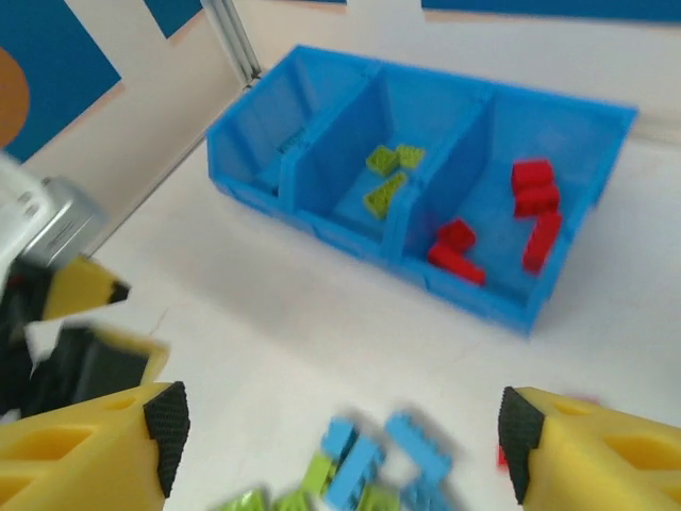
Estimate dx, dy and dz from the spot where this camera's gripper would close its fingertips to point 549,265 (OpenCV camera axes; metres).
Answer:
(0.172, -0.025, 0.248)

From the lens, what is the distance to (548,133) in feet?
1.546

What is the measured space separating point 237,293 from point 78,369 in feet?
1.018

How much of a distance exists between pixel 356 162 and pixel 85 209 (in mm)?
395

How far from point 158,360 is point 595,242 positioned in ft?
1.478

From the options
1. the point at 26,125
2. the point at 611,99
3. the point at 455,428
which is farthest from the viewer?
the point at 26,125

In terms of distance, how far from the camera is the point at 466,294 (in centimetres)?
40.1

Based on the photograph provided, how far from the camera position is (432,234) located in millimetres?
480

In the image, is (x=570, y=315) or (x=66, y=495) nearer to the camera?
(x=66, y=495)

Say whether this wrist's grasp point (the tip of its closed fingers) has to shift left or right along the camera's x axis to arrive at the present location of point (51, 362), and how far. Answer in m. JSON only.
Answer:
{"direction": "left", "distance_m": 0.159}

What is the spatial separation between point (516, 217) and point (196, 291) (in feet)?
1.362

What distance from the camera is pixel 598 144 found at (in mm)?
442

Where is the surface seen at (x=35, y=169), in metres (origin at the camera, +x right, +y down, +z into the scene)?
(-0.449, -0.127, 0.614)

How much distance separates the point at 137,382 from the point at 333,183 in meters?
0.367

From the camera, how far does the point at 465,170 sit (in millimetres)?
487

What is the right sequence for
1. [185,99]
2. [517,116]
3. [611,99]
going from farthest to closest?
[185,99] > [611,99] > [517,116]

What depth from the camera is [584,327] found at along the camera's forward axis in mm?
411

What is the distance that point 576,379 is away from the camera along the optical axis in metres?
0.387

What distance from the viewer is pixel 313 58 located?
608mm

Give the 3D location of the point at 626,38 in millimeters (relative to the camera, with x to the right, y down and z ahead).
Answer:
(328, -247, 473)

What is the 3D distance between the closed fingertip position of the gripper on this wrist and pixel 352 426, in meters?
0.315

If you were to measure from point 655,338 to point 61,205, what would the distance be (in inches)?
19.34

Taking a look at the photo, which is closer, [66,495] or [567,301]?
[66,495]

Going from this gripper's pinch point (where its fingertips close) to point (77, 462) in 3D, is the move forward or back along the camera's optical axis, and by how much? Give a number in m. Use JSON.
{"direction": "back", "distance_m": 0.033}

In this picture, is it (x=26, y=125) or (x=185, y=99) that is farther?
(x=185, y=99)

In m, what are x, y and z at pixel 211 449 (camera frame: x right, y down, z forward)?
(-0.133, 0.203, 0.433)

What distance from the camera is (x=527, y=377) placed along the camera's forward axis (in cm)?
39.9
